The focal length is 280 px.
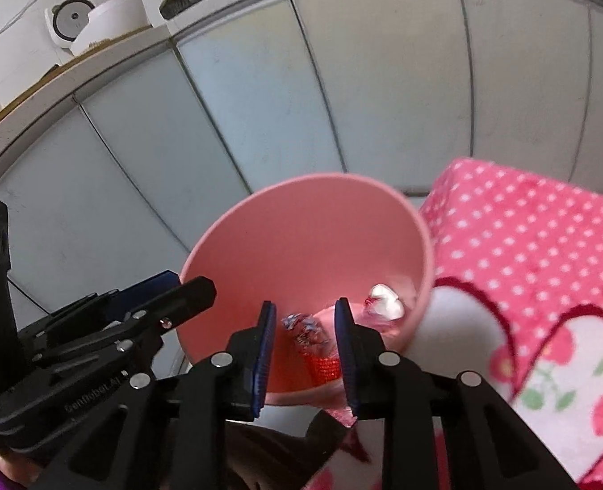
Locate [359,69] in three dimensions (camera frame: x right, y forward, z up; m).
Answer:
(0.141, 0.562, 0.427)

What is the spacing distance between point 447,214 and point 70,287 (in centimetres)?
62.7

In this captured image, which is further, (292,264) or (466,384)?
(292,264)

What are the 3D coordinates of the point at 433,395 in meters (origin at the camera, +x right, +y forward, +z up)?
(0.039, 0.067, -0.045)

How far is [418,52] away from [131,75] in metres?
0.69

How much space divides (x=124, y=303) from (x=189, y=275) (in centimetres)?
9.9

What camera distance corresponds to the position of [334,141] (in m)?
0.75

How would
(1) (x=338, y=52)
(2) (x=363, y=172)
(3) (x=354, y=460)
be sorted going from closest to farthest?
1. (3) (x=354, y=460)
2. (1) (x=338, y=52)
3. (2) (x=363, y=172)

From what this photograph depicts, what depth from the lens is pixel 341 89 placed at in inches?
24.37

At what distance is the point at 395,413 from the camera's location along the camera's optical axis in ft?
0.19

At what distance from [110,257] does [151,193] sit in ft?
0.63

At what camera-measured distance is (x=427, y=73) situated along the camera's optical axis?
1.691 feet

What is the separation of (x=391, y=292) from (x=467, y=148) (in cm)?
57.6

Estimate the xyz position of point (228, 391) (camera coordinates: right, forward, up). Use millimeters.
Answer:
(-22, 71, -43)

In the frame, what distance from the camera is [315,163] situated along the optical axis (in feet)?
2.75

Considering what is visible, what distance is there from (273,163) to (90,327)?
0.82 m

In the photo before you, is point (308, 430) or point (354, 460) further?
point (308, 430)

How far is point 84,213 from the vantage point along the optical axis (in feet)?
1.42

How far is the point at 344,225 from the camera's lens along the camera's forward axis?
0.30 metres

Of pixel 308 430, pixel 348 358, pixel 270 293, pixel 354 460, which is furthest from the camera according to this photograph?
pixel 308 430

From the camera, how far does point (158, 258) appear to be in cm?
63.5

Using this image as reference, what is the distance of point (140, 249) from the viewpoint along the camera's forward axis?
0.58 metres

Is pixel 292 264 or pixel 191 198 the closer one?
pixel 292 264
